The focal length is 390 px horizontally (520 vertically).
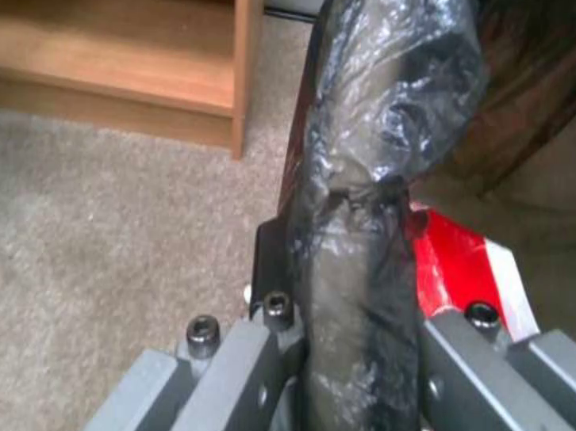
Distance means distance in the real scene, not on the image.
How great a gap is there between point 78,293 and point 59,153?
0.173 metres

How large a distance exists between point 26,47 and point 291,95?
381mm

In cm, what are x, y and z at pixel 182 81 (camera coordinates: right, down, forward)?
(-14.2, -13.6, 52.2)

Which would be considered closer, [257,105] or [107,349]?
[107,349]

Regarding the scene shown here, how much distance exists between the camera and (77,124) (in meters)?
0.553

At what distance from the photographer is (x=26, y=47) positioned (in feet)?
1.692

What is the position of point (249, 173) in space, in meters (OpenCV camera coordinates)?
(-0.053, -0.044, 0.549)

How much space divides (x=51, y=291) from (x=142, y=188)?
0.141 m

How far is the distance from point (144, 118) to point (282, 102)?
213mm

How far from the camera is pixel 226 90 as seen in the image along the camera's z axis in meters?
0.523

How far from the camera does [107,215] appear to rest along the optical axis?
0.488m

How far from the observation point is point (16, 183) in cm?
48.8

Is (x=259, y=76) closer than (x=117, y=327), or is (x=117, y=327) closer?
(x=117, y=327)

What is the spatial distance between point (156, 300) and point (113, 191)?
138 mm

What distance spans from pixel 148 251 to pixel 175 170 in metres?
0.103

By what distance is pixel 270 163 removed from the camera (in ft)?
1.847

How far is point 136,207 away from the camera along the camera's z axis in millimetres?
499

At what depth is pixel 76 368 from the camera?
399 mm

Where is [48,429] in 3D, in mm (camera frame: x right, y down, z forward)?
(-225, 151, 368)

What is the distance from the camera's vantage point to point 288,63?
26.68 inches
